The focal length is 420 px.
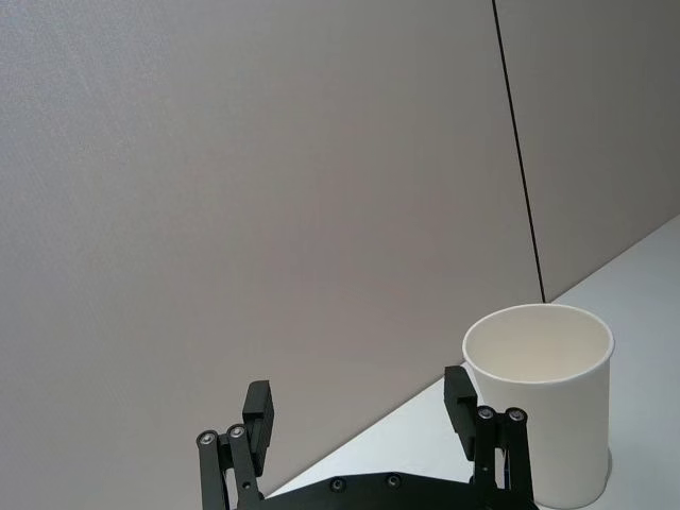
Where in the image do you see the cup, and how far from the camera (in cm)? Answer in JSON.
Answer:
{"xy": [542, 394], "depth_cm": 22.2}

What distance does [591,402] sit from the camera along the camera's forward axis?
0.759 ft

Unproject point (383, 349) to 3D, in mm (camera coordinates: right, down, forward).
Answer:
(38, 91, 384)

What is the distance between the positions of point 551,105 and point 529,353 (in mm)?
300

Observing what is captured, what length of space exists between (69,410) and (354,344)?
0.703 feet

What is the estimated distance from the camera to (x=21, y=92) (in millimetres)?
247

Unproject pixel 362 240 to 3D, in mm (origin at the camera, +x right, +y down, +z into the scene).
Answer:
(19, -8, 364)

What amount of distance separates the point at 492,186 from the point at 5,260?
407mm

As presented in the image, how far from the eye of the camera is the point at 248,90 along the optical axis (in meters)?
0.308

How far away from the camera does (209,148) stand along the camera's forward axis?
29.9 centimetres

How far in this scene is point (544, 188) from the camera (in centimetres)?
46.5

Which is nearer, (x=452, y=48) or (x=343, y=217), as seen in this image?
(x=343, y=217)

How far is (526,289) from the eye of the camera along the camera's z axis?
1.535ft

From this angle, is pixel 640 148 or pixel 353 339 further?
pixel 640 148

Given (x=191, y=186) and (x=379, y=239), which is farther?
(x=379, y=239)

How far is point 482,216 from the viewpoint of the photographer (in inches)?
16.82

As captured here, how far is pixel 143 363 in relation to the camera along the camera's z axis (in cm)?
29.0

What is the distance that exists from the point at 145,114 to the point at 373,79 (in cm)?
18.5
